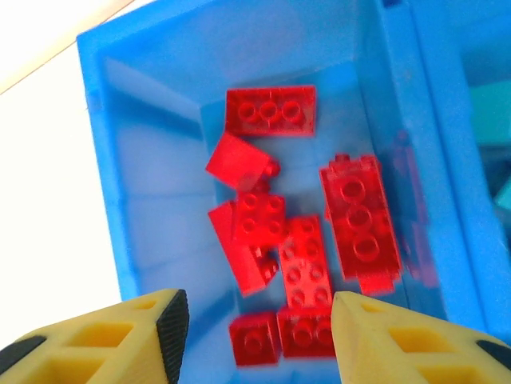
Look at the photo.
Tell me the gap between the fingertips and the blue bin at (393, 66). Answer in cm. Answer in a sentence. Answer: The gap between the jaw tips and the blue bin at (393, 66) is about 9.9 centimetres.
